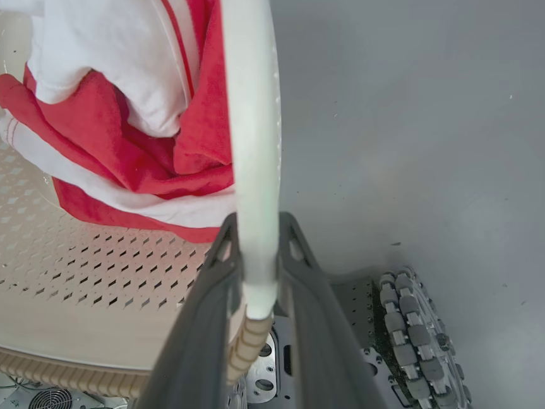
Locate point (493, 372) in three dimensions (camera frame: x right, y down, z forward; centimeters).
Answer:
(45.3, 34.5, 64.8)

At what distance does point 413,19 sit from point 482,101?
144 mm

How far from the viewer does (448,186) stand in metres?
0.493

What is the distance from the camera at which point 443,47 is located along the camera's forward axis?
0.393 m

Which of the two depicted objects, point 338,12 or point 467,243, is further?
point 467,243

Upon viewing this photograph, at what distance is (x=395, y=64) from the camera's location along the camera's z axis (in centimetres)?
41.4

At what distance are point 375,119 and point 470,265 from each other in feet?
1.023

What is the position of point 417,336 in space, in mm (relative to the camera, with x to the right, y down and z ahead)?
(203, 187, 449)

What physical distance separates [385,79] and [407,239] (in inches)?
10.68

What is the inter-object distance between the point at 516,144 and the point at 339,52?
0.914 feet

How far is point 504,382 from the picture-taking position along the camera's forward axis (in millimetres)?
653

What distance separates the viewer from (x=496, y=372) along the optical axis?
2.120 ft

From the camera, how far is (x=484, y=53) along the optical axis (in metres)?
0.389

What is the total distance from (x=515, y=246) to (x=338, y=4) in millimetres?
463

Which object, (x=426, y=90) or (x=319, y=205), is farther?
(x=319, y=205)

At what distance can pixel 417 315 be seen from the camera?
1.524ft

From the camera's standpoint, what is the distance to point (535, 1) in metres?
0.351

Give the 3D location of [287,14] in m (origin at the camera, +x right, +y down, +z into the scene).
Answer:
(0.018, -0.249, 0.408)

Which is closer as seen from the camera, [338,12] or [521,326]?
[338,12]

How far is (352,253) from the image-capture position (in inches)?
22.90

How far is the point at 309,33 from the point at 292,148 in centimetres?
16.3
